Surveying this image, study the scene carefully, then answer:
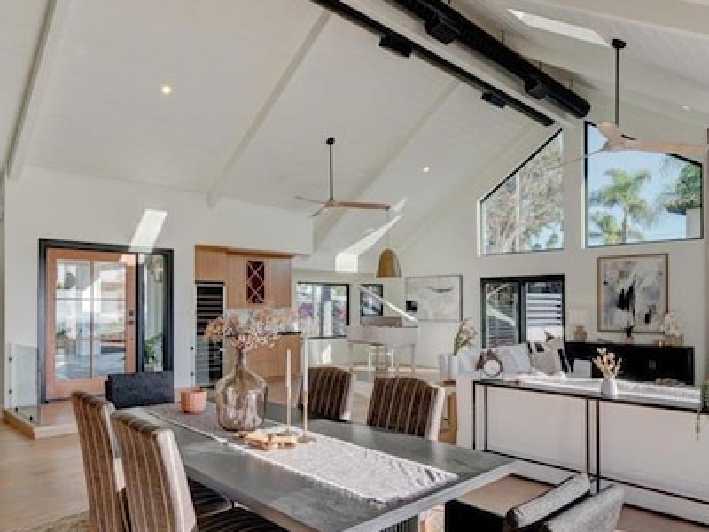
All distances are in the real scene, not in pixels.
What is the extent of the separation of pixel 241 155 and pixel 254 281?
8.41 ft

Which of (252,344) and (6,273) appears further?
(6,273)

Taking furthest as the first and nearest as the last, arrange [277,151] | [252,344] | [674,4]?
[277,151] → [674,4] → [252,344]

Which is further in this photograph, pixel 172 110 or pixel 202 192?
pixel 202 192

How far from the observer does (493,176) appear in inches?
410

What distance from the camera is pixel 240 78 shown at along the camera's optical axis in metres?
6.42

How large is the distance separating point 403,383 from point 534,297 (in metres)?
7.37

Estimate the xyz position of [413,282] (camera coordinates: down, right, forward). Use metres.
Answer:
(0.38, 1.27, 11.59)

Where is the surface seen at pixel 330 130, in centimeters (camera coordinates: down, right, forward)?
(-193, -36, 777)

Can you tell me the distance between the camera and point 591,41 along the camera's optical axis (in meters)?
5.58

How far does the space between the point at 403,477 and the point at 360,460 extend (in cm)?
27

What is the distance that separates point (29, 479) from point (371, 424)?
124 inches

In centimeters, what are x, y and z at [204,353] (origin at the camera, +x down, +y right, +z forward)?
(139, -236, 823)

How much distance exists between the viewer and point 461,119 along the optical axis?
885cm

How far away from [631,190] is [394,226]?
4215 millimetres

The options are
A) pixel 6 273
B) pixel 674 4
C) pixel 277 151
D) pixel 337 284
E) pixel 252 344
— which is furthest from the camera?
pixel 337 284

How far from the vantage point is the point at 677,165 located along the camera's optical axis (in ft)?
27.5

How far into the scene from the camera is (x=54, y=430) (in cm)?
556

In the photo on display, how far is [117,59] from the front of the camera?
555 cm

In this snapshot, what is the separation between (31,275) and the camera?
6426 mm

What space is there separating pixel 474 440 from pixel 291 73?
462 centimetres

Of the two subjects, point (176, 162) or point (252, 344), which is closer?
point (252, 344)

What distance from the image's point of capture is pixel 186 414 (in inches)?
122
